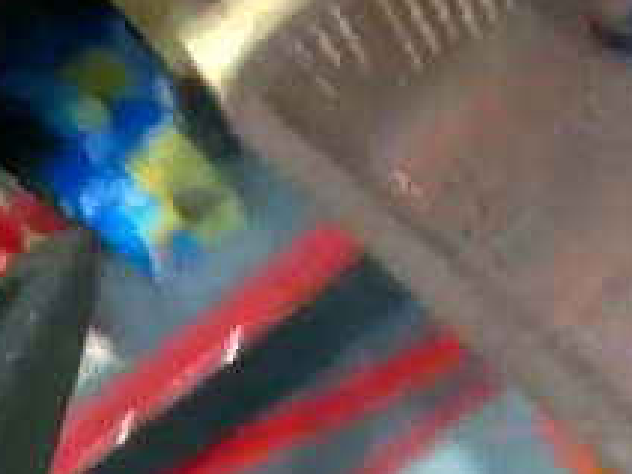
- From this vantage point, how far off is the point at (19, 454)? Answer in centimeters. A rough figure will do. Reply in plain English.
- Depth: 10 cm.
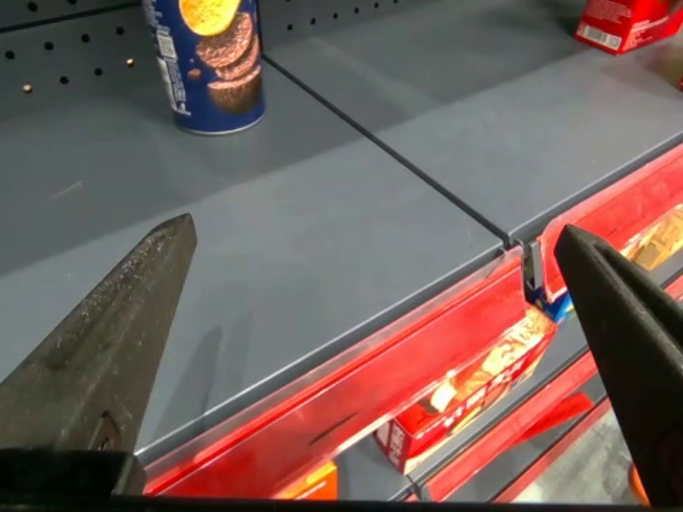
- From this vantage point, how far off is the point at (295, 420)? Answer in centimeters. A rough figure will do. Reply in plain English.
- Depth: 19 cm.
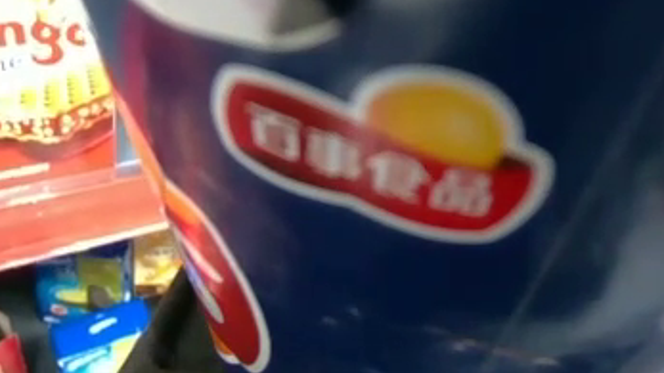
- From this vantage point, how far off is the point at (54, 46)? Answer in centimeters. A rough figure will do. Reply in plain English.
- Depth: 32 cm.
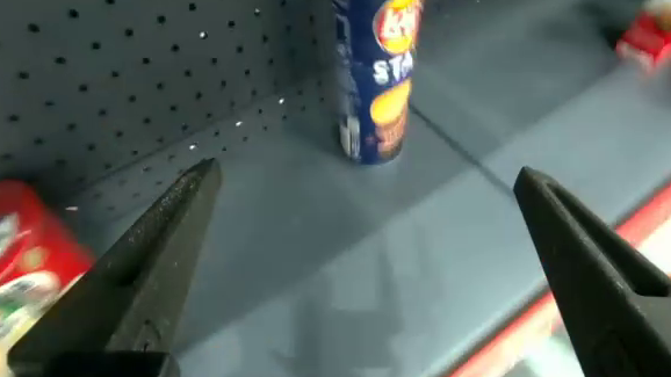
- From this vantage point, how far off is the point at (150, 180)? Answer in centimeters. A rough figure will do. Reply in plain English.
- Depth: 35 cm.
